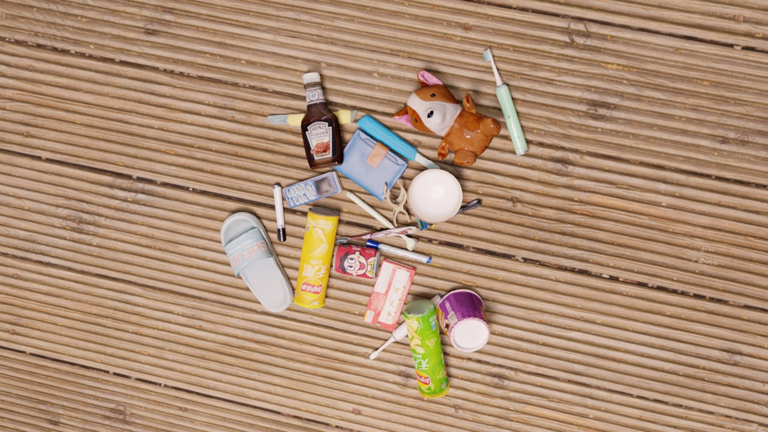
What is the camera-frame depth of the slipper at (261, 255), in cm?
122.2
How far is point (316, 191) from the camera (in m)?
1.184
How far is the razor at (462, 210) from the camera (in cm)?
117.5
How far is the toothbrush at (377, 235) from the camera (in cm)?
119.0
